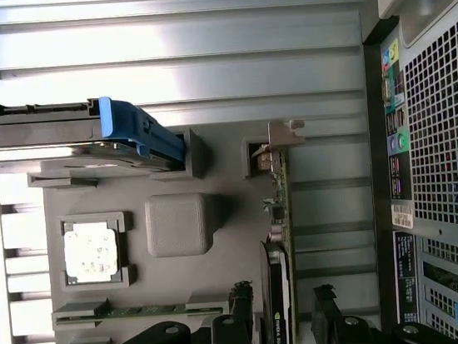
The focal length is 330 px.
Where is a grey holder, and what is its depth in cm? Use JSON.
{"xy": [178, 225], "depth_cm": 14.9}
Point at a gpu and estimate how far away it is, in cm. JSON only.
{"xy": [279, 244], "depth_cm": 22.4}
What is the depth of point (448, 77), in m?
0.188
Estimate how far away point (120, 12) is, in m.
0.290
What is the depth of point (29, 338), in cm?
29.8
